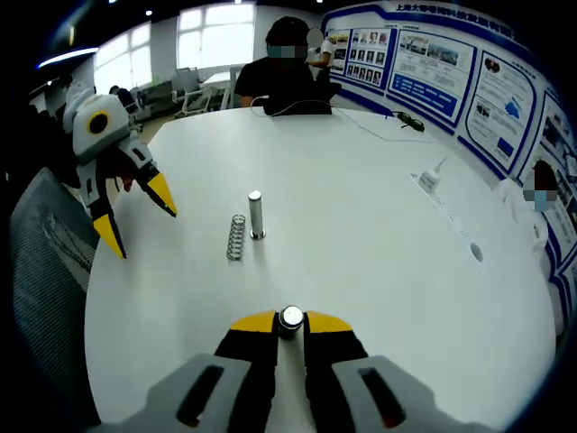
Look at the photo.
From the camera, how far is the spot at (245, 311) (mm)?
around 152 mm
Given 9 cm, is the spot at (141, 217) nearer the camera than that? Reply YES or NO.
NO
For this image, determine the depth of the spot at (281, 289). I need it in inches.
around 6.7 in
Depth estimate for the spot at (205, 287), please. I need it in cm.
around 16.2 cm
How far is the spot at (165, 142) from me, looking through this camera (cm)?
around 36.7 cm
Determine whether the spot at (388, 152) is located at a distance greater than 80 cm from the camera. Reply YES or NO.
NO
